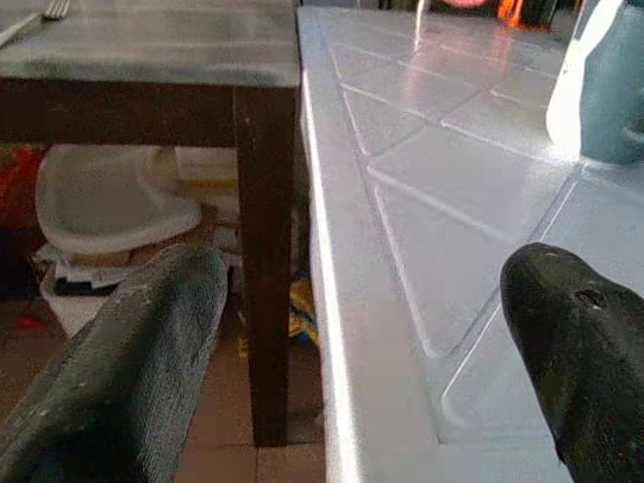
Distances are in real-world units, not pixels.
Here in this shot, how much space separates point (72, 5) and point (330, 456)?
0.676 meters

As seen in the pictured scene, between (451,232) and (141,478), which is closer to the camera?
(141,478)

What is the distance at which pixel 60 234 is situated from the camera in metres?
0.895

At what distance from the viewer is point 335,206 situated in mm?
244

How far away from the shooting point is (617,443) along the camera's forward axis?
0.062 m

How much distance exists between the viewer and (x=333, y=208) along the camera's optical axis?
0.243 m

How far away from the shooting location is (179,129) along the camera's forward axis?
493 millimetres

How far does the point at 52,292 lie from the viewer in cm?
88.8

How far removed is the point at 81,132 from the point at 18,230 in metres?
0.693

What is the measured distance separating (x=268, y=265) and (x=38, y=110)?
11.75 inches

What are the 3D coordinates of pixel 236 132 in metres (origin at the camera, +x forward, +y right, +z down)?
(0.497, -0.088, -0.112)

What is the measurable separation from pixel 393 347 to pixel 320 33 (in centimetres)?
49.7

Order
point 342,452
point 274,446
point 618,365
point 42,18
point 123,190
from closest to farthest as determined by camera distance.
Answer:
point 618,365, point 342,452, point 42,18, point 274,446, point 123,190

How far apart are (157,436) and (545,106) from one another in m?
0.413

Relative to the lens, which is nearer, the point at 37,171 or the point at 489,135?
the point at 489,135

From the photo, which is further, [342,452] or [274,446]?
[274,446]

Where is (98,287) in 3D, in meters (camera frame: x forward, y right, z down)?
(0.880, -0.405, 0.083)

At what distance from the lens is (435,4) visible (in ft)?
2.389

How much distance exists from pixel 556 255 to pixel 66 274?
941 millimetres

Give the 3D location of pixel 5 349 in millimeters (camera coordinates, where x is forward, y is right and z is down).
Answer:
(1022, -665, 227)

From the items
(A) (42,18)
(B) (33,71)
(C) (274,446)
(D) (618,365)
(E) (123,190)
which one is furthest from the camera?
(E) (123,190)

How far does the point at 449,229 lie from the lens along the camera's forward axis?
233mm

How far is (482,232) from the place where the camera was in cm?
23.1
